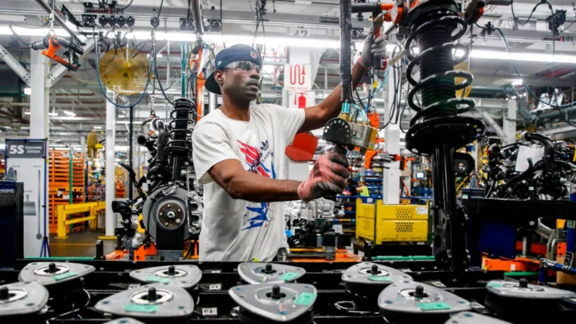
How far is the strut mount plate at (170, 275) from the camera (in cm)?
103.9
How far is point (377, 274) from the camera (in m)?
1.050
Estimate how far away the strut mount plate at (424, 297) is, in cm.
83.0
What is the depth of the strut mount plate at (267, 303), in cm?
81.6
